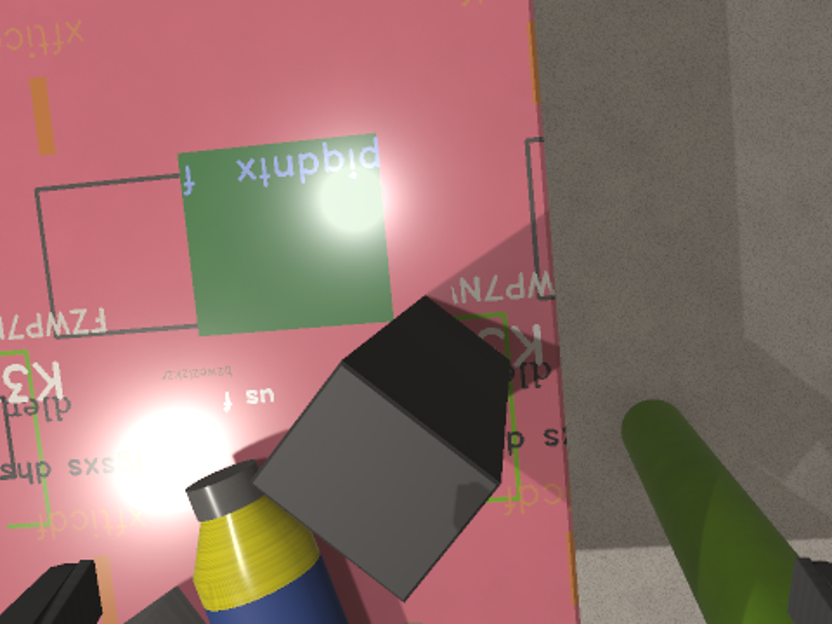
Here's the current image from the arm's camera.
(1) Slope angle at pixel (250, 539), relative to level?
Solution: 39°
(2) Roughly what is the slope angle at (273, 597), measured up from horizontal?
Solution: 27°
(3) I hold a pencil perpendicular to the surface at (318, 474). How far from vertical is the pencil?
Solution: 0°
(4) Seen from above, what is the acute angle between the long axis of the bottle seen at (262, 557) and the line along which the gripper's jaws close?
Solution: 69°
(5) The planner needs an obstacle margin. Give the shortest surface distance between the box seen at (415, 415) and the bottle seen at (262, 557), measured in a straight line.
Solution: 6 cm
